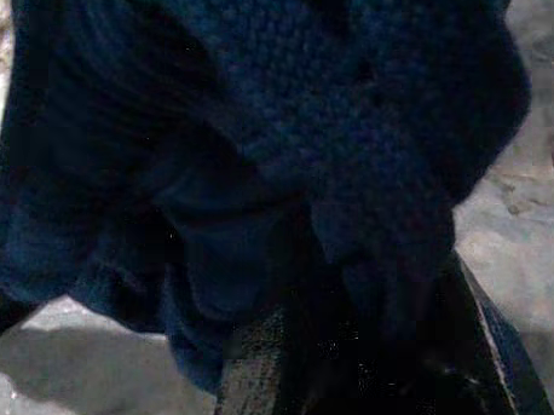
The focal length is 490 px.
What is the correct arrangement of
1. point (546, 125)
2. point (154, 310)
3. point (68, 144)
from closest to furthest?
point (68, 144)
point (154, 310)
point (546, 125)

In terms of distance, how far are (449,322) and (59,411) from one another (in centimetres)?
70.2

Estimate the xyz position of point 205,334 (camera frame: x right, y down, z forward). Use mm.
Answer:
(-16, 30, 115)

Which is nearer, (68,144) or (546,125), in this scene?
(68,144)

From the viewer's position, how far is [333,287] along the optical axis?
0.209ft

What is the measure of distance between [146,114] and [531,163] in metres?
0.975

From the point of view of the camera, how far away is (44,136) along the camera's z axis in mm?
84

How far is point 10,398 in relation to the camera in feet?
2.112

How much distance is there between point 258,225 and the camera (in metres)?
0.085

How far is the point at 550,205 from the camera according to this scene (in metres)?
0.870

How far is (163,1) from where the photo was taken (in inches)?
2.21

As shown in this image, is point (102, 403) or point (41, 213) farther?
point (102, 403)

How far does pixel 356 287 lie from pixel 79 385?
692mm

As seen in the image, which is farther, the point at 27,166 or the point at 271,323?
the point at 27,166

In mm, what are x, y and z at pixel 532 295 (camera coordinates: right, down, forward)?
(434, 150, 793)

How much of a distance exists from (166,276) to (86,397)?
62.6 cm

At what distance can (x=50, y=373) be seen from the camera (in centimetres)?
66.1

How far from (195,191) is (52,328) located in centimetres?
67.9

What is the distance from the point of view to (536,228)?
846 millimetres

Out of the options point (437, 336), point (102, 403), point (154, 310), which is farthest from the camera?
point (102, 403)

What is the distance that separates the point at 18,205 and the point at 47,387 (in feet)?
2.138

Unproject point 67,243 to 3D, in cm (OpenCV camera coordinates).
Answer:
(-4.3, 0.8, 10.6)

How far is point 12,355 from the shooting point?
66.4cm
